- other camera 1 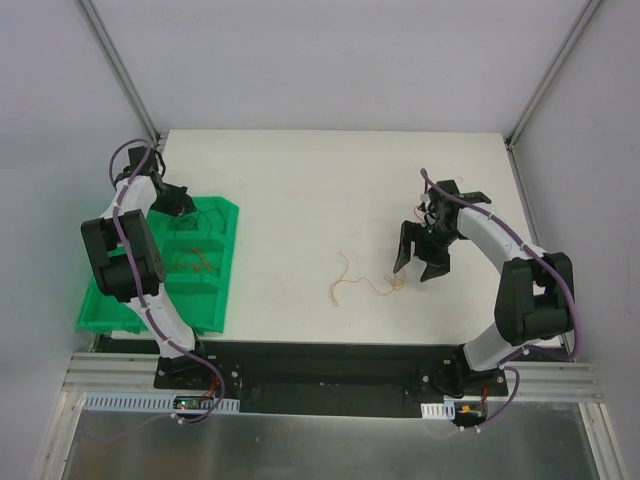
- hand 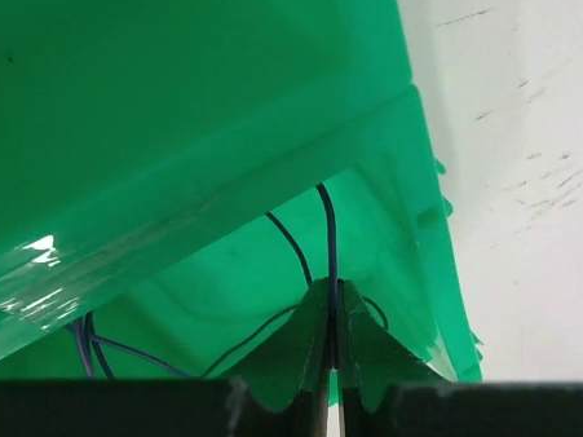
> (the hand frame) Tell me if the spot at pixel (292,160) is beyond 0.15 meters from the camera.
No.
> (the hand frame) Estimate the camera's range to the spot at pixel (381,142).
0.098 meters.
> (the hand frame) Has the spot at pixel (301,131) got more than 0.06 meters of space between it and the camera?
Yes.
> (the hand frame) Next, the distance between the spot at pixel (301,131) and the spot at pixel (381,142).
0.017 meters.
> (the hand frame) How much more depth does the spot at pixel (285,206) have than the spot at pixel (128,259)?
0.106 meters.
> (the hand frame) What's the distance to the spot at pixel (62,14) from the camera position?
0.136 meters.
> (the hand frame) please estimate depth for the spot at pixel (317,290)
0.129 meters.
